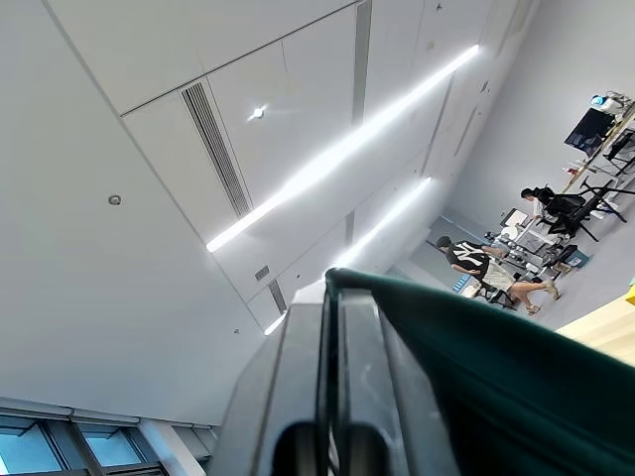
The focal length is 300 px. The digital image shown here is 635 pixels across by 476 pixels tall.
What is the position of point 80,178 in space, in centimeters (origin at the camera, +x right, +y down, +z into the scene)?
(-121.1, -40.5, 149.7)

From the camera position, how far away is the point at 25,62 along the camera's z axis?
1.15 m

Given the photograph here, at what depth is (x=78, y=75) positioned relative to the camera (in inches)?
50.56

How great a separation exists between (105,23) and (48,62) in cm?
28.4

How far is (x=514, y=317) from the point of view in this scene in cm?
9.5

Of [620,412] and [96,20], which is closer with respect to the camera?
[620,412]

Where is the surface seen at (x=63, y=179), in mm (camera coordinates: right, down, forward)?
(-1259, -384, 1452)

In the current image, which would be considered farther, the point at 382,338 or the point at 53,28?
the point at 53,28

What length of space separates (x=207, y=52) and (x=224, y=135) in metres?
0.43

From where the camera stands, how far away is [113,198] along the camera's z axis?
1655 mm

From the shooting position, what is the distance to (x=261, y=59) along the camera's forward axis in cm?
174.7

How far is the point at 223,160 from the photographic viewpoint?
6.364 ft

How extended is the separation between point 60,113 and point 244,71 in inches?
36.38

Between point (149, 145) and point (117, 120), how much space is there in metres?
0.17

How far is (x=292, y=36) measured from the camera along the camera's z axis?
179.5cm

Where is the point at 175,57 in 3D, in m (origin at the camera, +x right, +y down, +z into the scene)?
(-0.724, -0.985, 1.463)

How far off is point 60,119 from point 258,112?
1009 millimetres

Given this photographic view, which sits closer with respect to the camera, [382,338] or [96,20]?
[382,338]

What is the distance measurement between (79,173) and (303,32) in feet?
4.86

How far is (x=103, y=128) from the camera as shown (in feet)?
4.75

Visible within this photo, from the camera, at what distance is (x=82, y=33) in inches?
47.31
